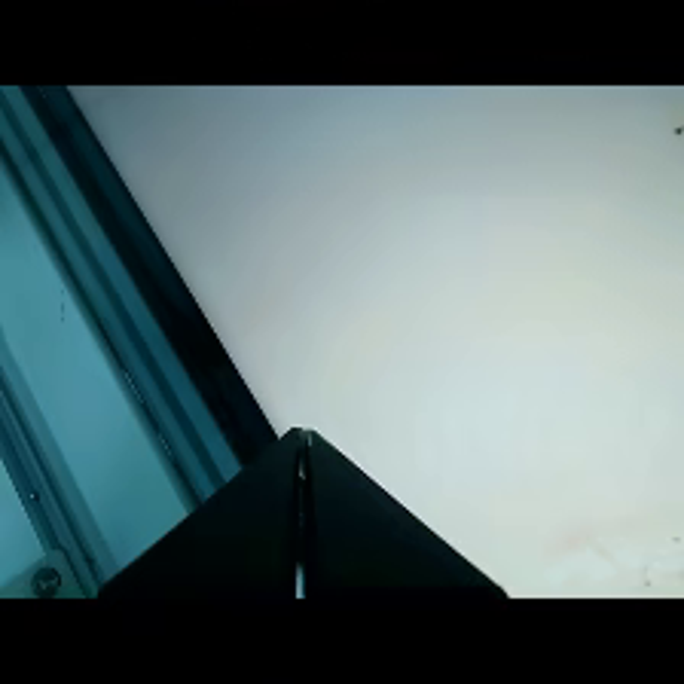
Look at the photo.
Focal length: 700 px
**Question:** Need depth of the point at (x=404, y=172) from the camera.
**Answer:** 44.2 cm.

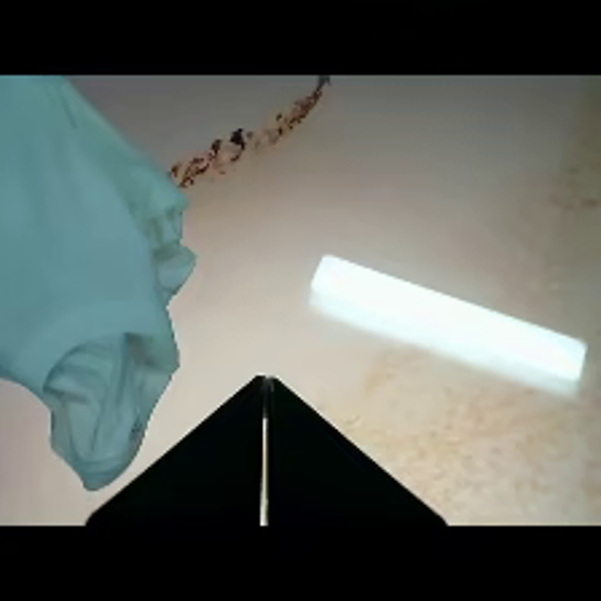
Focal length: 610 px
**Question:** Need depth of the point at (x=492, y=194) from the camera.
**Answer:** 57.5 cm.

